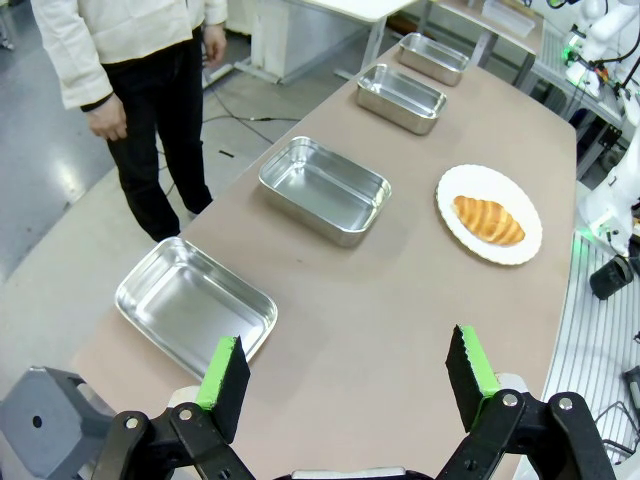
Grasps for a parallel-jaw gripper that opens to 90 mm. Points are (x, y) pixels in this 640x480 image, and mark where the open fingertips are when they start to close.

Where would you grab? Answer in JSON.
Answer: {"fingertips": [[356, 210], [388, 229]]}

